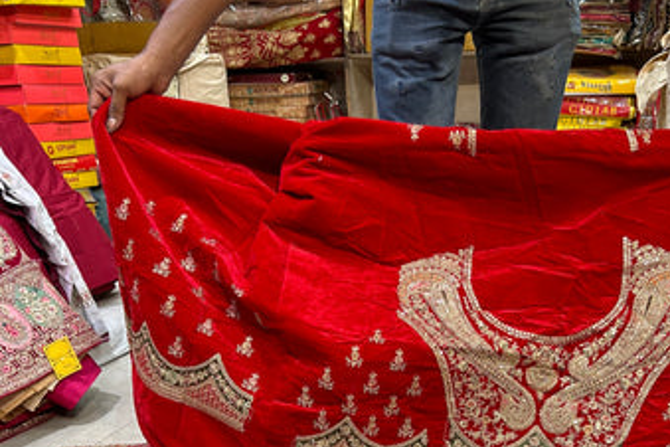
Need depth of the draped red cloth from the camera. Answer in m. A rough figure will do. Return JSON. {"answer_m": 1.7}
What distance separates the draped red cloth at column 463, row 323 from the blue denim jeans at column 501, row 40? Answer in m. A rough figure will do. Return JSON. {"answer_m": 0.7}
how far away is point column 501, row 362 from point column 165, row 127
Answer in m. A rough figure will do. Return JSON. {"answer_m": 0.6}
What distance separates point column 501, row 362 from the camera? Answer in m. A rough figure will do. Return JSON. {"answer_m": 1.7}
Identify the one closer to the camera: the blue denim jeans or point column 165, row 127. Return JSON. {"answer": "point column 165, row 127"}
